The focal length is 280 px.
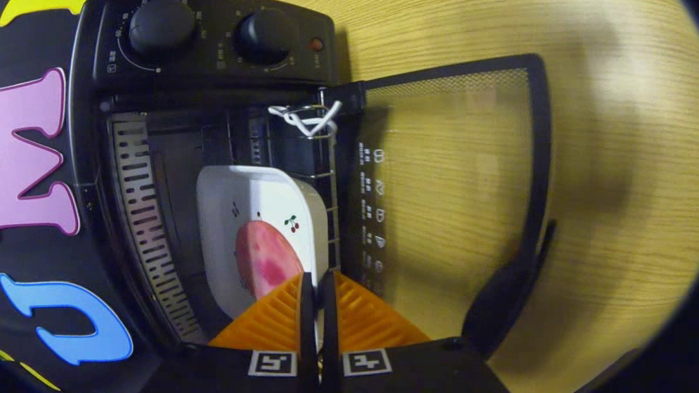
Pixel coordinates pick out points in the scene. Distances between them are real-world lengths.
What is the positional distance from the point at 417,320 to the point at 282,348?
18.4 centimetres

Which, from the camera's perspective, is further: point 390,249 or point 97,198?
point 390,249

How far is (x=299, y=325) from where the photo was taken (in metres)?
0.103

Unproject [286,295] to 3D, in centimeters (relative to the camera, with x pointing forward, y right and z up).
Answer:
(13.0, -2.9, -5.6)

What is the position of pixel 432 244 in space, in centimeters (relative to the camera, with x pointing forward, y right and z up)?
(21.0, 6.4, -4.3)

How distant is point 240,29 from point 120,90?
0.252ft

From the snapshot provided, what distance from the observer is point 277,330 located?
0.323ft

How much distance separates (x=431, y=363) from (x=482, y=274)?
13.0 centimetres

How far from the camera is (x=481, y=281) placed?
0.588 feet

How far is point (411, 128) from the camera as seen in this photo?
0.652ft

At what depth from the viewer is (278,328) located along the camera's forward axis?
0.100 metres

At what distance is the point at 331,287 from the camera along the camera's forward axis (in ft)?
0.449

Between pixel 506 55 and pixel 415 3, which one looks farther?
pixel 415 3

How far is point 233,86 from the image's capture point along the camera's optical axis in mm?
134

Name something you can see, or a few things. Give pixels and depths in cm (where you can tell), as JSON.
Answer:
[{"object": "white plate", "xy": [244, 202]}, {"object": "toaster oven", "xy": [200, 98], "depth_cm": 12.6}]

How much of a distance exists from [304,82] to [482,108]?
0.113 metres

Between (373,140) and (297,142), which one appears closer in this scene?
(297,142)

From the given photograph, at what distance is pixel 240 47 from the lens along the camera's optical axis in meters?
0.126
